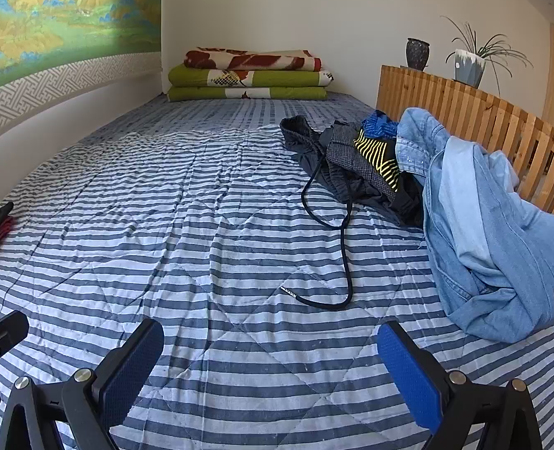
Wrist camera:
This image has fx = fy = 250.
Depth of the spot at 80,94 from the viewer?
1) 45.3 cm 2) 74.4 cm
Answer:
2) 74.4 cm
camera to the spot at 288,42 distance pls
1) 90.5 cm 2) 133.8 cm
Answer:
2) 133.8 cm
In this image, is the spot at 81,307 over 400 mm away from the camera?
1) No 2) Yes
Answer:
1) No
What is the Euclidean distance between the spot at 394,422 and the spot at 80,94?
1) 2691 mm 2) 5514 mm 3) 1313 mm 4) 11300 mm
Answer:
3) 1313 mm
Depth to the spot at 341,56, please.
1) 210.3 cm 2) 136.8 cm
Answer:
2) 136.8 cm
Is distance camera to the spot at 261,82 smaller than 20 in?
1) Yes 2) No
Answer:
2) No
